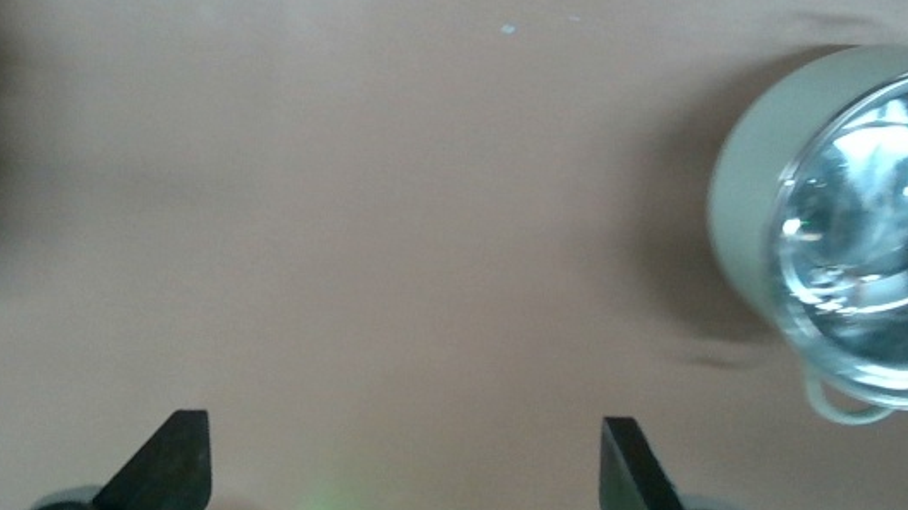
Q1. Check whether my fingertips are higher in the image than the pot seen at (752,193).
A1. No.

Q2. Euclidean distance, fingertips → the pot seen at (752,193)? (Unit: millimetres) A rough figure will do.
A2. Around 394 millimeters.

